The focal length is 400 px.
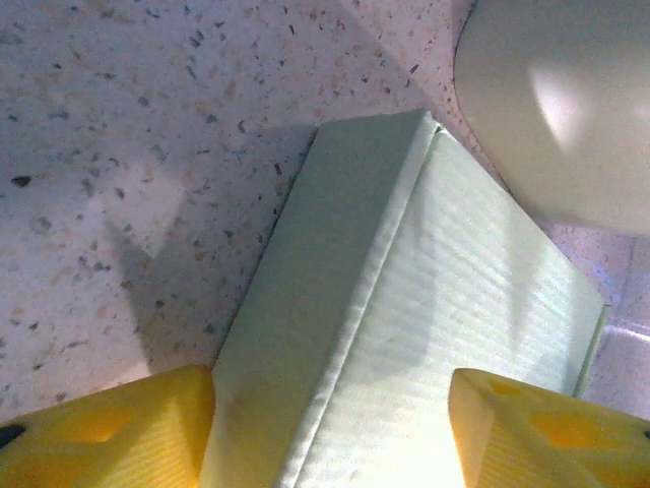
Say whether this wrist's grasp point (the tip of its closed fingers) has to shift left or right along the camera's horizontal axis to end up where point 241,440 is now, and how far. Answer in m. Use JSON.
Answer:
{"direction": "left", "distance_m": 0.021}

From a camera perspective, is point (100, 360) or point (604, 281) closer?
point (100, 360)

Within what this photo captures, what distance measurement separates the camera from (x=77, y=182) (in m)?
0.085

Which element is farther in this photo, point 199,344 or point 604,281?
point 604,281

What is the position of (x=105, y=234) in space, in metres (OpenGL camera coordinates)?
(-0.050, 0.002, -0.090)

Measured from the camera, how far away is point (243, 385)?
0.098 m

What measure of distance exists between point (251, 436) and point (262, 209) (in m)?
0.058

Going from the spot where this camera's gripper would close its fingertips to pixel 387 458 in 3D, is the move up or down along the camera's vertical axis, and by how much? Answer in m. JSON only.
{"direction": "down", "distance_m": 0.019}

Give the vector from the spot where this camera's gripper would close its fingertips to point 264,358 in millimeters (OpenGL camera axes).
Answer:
(-16, 6, -3)

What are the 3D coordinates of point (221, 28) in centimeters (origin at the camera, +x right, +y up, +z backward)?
(-2.6, 5.3, -9.8)

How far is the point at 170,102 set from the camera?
94 millimetres

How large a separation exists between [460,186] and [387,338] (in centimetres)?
4.1

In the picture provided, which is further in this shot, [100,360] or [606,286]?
[606,286]

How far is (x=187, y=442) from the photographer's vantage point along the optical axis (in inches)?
3.09

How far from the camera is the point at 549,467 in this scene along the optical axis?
5.3 centimetres

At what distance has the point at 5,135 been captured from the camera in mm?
77

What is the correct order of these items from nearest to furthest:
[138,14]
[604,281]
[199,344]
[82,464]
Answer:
[82,464] < [138,14] < [199,344] < [604,281]

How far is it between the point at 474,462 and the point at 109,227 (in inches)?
3.66

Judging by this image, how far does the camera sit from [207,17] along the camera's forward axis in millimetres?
96

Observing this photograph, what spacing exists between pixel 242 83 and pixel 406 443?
103 mm

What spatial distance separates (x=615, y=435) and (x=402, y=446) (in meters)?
0.052

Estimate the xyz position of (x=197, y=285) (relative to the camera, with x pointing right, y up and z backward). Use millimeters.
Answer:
(-34, -11, -105)

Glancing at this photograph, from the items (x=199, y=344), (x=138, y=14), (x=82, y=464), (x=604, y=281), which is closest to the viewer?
(x=82, y=464)

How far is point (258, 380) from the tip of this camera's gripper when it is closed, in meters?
0.017

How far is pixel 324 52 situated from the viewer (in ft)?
0.382

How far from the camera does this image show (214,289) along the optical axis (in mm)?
108
